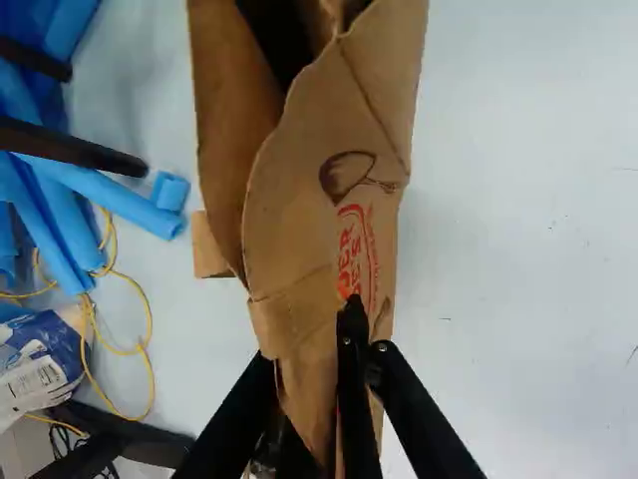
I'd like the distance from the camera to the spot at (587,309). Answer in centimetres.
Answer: 33.7 cm.
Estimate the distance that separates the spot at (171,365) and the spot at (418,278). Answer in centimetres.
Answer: 58.8 cm.
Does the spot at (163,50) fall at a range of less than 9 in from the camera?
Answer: No.
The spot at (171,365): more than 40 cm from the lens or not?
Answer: Yes.
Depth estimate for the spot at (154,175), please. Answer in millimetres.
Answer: 532 mm.
